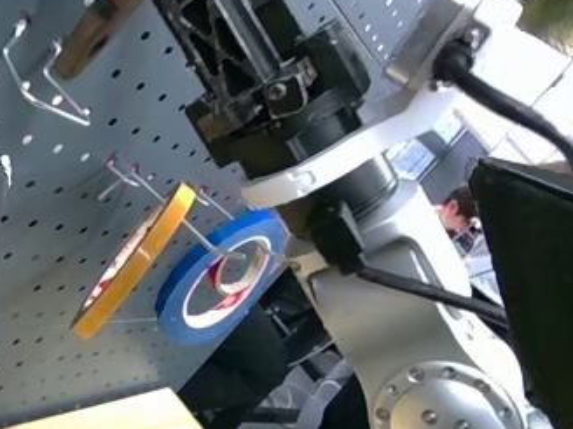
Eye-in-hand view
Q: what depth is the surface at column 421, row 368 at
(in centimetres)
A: ~27.5 centimetres
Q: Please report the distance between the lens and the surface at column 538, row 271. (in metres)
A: ~0.097 metres
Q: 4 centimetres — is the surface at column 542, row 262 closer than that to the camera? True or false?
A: false
